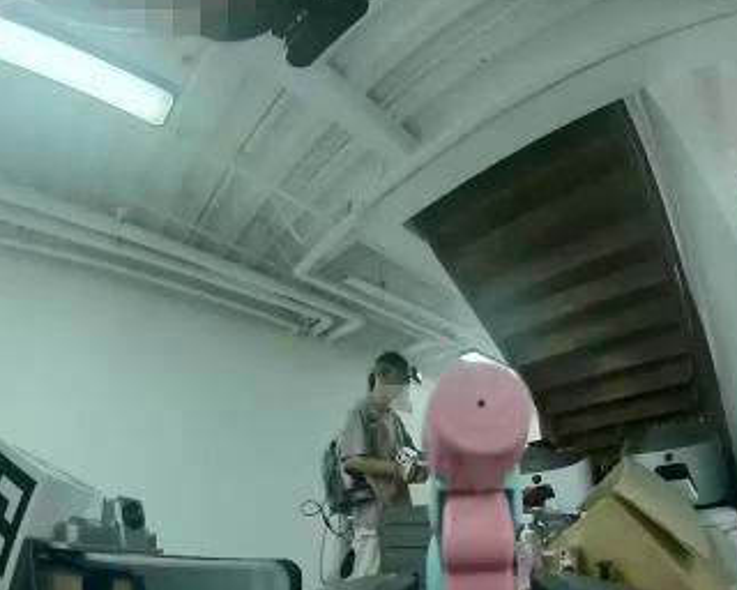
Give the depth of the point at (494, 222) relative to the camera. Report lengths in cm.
About 199.6 cm.
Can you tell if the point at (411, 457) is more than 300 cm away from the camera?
No.
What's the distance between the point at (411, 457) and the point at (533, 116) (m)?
About 1.614 m.
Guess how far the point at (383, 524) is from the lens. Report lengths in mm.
About 1209 mm.
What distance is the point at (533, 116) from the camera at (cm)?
About 141.0 cm.
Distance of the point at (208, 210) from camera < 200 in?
Yes.
